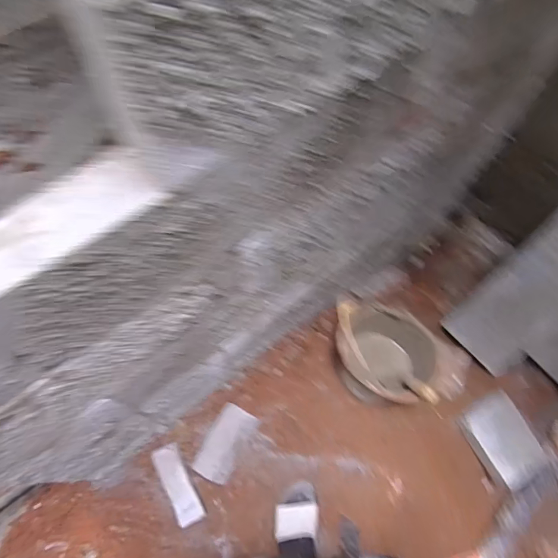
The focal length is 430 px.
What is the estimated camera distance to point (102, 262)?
0.441 meters

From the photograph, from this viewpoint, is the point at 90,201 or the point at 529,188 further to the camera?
the point at 529,188

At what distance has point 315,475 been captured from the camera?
118.9 cm

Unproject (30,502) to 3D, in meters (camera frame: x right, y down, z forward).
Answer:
(-0.684, 0.615, 1.189)

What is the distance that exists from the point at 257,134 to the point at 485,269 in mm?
1181

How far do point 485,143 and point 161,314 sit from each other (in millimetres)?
1083

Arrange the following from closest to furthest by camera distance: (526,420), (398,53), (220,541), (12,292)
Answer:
(12,292) → (398,53) → (220,541) → (526,420)

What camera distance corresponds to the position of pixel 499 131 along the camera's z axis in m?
1.190

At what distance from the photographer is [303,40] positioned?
384mm

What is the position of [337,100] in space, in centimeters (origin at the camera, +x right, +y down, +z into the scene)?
(6.5, -20.2, 48.8)

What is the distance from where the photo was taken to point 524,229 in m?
1.351

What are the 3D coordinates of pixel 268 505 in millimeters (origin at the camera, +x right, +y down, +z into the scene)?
(-28, 611, 1169)

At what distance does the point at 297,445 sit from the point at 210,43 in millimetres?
1111

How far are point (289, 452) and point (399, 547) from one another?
1.190ft

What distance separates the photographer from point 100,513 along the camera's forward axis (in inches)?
46.77

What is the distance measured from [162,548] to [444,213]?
1.306 metres

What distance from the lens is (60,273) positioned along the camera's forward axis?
1.361ft

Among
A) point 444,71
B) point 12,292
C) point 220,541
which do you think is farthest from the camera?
point 220,541

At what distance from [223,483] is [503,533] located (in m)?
0.762

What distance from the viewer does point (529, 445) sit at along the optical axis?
4.047 ft

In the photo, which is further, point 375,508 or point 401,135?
point 375,508

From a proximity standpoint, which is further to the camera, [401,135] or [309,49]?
[401,135]

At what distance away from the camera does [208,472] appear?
1136 millimetres
